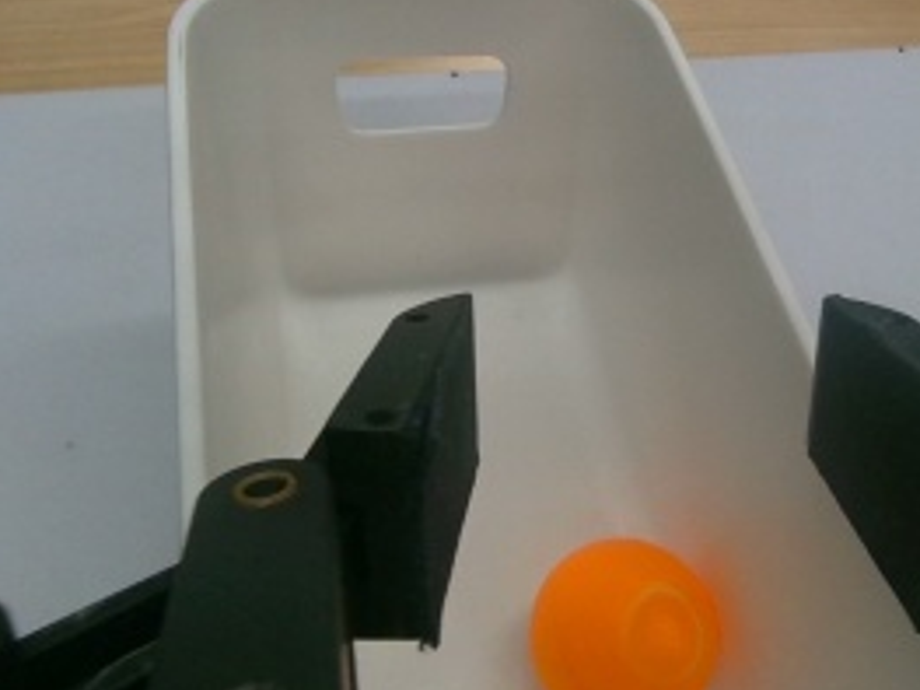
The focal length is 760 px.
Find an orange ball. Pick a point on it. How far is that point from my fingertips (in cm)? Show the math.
Where the fingertips would meet: at (638, 360), depth ≈ 11.2 cm
Orange ball: at (627, 639), depth ≈ 17.1 cm
Forward = object depth − fingertip depth = 17.1 − 11.2 = 5.9 cm
Right of the fingertips ≈ 0.3 cm
Down from the fingertips ≈ 6.4 cm
Total distance = √(forward² + right² + down²) = √(5.9² + 0.3² + 6.4²) = 8.7 cm
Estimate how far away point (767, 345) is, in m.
0.137
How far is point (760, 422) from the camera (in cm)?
14.4
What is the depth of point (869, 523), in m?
0.090
